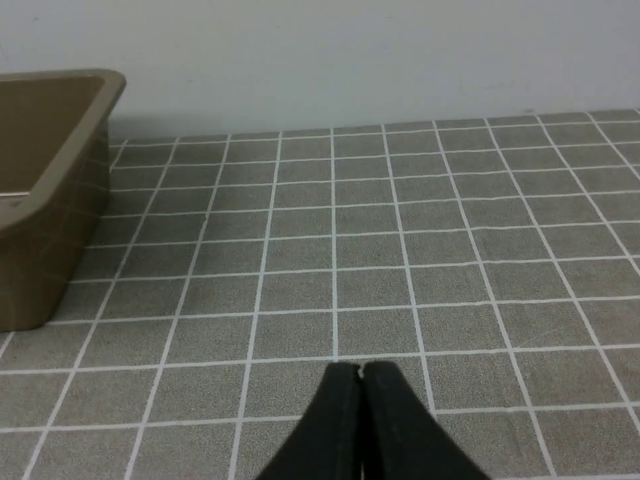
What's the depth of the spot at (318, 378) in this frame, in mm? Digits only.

324

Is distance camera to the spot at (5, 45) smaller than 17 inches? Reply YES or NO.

NO.

